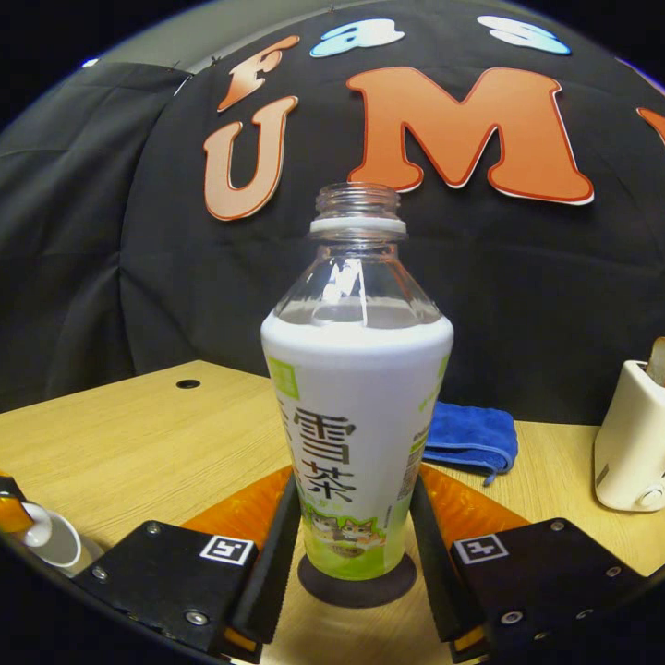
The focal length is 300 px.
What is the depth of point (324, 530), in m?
0.102
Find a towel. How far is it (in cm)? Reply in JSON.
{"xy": [471, 432], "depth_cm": 30.9}
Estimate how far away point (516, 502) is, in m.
0.217
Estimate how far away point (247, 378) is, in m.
0.559
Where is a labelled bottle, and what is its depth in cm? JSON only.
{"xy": [356, 333], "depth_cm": 6.8}
